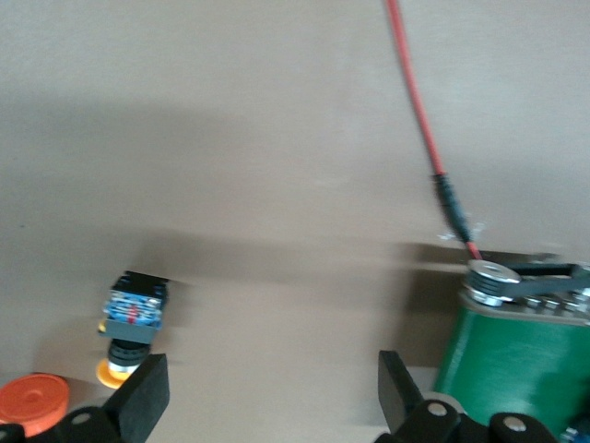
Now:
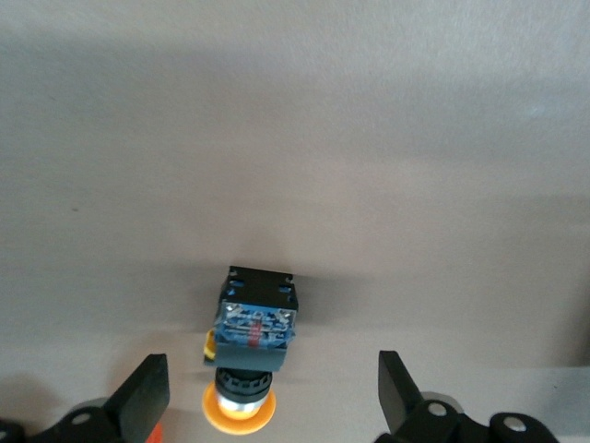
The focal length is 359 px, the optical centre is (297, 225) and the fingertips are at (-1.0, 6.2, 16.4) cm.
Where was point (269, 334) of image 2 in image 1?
[141, 314]
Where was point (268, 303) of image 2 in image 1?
[141, 293]
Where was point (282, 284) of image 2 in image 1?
[157, 284]
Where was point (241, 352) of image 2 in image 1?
[121, 326]
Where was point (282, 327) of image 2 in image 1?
[150, 310]
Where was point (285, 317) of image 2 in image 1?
[152, 303]
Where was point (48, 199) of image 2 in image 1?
[5, 218]
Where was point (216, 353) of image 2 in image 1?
[106, 327]
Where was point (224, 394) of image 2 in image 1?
[110, 359]
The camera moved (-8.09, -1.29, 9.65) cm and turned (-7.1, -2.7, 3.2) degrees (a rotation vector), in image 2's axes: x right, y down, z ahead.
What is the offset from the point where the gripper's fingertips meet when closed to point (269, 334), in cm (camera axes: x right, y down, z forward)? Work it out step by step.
Match in image 1: (141, 314)
Lens distortion: small
Without the rotation = (141, 314) rotated by (7.1, 2.7, -3.2) degrees = (168, 274)
Disparity in x = 168 − 269 = -101 px
Pixels from centre = 168 − 297 = -129 px
Depth = (focal length × move right − pixels from centre × move ahead) / disparity = (359 × (-8.09) − (-129) × 9.65) / (-101) = (-2904.31 − (-1244.85)) / (-101) = -1659.46 / (-101) = 16.4 cm
Right of the camera = (x − centre x) × depth / focal length = (269 − 297) × 16.4 / 359 = -1.3 cm
Down from the camera = (y − centre y) × depth / focal length = (334 − 225) × 16.4 / 359 = 5.0 cm
From the fingertips = (right, down, depth) − fingertips = (-1.3, 5.0, 16.4) − (-1.0, 6.2, 16.4) = (-0.3, -1.2, 0.0) cm
Between the fingers? maybe
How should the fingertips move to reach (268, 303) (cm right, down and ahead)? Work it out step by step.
Match in image 1: (141, 293)
Lens distortion: small
Without the rotation = (141, 293) rotated by (7.1, 2.7, -3.2) degrees = (166, 255)
Disparity in x = 166 − 268 = -102 px
Pixels from centre = 166 − 297 = -131 px
Depth = (focal length × move right − pixels from centre × move ahead) / disparity = (359 × (-8.09) − (-131) × 9.65) / (-102) = (-2904.31 − (-1264.15)) / (-102) = -1640.16 / (-102) = 16.1 cm
Right of the camera = (x − centre x) × depth / focal length = (268 − 297) × 16.1 / 359 = -1.3 cm
Down from the camera = (y − centre y) × depth / focal length = (303 − 225) × 16.1 / 359 = 3.5 cm
From the fingertips = (right, down, depth) − fingertips = (-1.3, 3.5, 16.1) − (-1.0, 6.2, 16.4) = (-0.3, -2.7, -0.3) cm
Between the fingers? no
